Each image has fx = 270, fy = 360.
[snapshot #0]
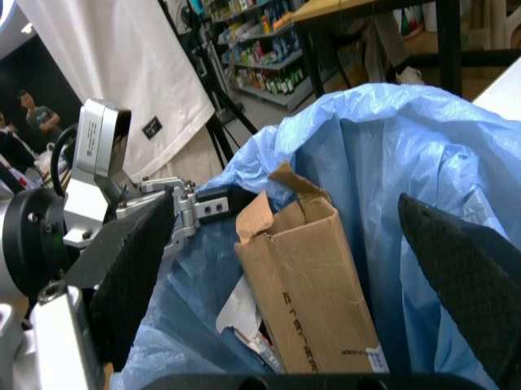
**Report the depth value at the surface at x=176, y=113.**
2.5 feet.

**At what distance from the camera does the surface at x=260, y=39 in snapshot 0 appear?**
9.4 feet.

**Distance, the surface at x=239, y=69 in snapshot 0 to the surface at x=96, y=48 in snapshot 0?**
10.7 feet.

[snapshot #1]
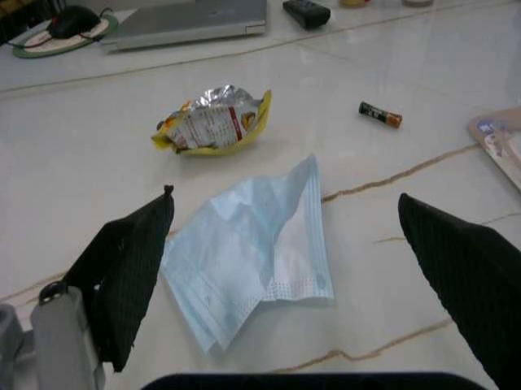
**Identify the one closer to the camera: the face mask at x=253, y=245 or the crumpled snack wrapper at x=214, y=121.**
The face mask.

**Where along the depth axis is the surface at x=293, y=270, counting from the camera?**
0.6 feet.

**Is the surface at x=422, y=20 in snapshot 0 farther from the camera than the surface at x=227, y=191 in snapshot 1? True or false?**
True.

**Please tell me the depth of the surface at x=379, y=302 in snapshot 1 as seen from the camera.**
0.6 feet.

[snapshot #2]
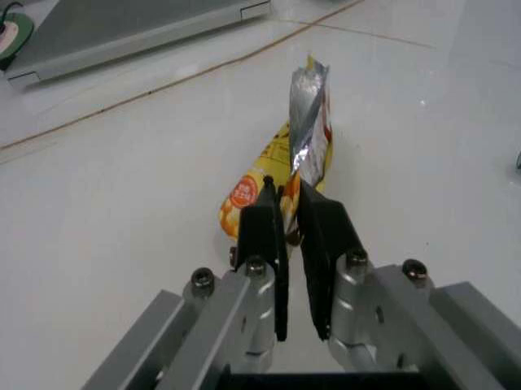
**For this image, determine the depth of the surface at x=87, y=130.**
0.8 feet.

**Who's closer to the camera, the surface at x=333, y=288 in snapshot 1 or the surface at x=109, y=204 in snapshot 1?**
The surface at x=333, y=288 in snapshot 1.

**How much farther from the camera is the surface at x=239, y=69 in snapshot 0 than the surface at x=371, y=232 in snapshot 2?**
11.9 feet.

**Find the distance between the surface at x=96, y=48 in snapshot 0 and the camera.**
2.3 feet.

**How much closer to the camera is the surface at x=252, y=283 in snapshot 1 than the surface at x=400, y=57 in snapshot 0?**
4.9 feet.

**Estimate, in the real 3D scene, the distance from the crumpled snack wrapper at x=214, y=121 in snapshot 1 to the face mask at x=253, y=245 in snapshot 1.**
0.3 feet.

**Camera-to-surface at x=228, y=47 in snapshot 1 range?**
1.5 feet.

